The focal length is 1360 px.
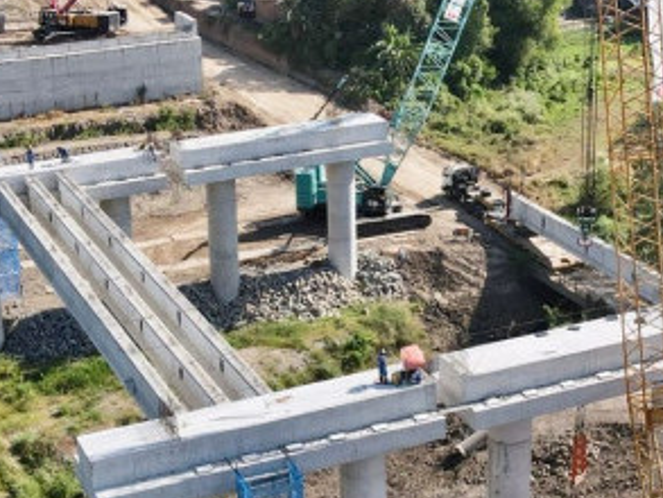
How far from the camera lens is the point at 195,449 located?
3138cm

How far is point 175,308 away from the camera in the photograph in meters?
39.1

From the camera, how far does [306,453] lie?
32228 mm

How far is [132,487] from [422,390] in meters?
7.51

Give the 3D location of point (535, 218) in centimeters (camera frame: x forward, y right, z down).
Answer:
(5528, 837, -125)

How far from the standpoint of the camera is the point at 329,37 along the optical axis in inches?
3105

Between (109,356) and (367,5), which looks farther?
(367,5)

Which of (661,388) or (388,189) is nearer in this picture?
(661,388)

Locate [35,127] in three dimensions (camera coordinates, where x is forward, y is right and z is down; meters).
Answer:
(67.56, -14.38, -5.92)

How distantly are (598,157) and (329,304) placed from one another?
2046cm

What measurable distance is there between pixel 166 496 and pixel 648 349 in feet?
48.0

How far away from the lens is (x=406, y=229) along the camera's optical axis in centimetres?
5928

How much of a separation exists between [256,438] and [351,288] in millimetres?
23212

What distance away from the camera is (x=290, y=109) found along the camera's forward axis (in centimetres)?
7367

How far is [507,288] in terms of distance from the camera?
5583 cm

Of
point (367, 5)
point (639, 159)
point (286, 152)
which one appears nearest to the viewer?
point (639, 159)

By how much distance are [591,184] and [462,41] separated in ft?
64.3

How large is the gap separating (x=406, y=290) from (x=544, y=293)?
5.69 metres

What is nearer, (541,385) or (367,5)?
(541,385)

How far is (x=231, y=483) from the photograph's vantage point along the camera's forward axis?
3148 cm

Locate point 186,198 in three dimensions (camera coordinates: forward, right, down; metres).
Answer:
(62.57, -6.55, -2.33)

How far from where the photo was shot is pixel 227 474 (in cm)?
3140

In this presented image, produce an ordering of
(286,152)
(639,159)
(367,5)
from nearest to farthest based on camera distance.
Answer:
(639,159) → (286,152) → (367,5)
